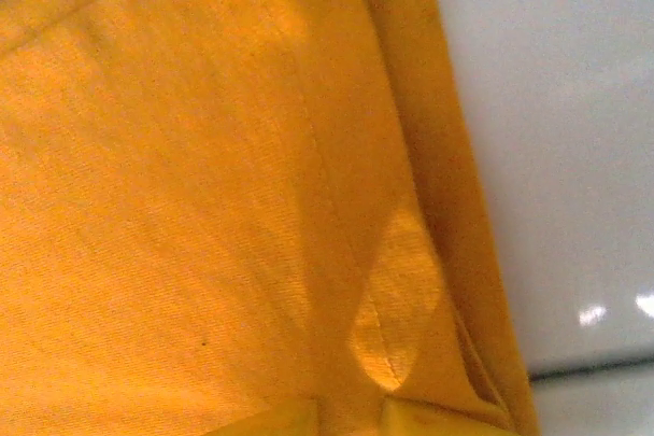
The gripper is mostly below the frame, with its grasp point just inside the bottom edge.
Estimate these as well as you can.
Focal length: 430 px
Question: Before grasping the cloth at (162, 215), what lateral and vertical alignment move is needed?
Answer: left by 0.039 m, up by 0.043 m

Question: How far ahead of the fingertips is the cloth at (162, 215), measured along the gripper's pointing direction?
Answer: 0.013 m

